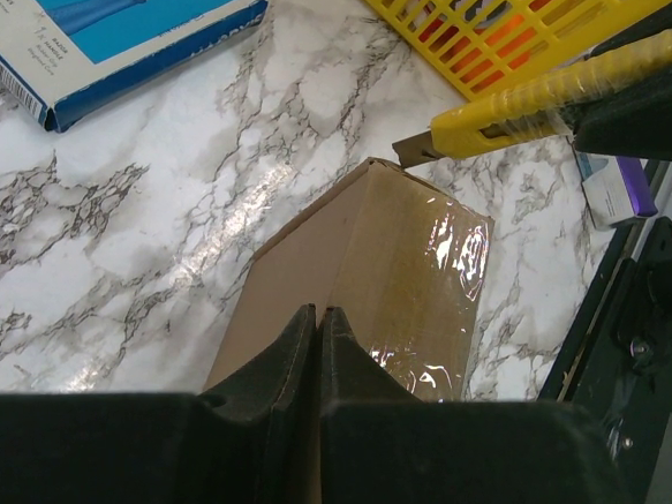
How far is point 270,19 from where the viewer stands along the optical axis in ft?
1.303

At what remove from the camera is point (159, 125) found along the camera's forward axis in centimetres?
33.5

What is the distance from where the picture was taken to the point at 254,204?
13.73 inches

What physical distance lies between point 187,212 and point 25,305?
115 millimetres

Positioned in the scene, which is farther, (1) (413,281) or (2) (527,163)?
(2) (527,163)

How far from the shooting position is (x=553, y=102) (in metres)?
0.123

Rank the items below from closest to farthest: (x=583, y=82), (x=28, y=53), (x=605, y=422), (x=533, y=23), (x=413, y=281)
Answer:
(x=583, y=82) < (x=413, y=281) < (x=28, y=53) < (x=533, y=23) < (x=605, y=422)

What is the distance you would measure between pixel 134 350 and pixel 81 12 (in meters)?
0.228

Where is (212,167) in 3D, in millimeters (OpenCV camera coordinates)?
(-93, -64, 343)

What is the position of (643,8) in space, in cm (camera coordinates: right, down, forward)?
(21.1, -16.7, 30.7)

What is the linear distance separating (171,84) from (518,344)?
0.374m

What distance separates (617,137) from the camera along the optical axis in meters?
0.113

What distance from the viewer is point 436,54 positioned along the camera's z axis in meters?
0.437

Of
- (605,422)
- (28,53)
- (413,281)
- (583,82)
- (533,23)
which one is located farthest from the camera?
(605,422)

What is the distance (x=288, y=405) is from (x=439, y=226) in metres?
0.116

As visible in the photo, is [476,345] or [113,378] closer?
[113,378]

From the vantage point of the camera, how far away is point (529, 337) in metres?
0.428

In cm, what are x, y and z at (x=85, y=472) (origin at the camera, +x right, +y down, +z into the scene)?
(-1.7, 1.5, 3.0)

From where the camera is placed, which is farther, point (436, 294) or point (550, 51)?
point (550, 51)

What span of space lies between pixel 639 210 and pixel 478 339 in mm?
231

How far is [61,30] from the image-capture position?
29.5cm

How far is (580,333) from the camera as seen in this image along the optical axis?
45.8 centimetres

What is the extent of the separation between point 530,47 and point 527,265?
0.200 meters
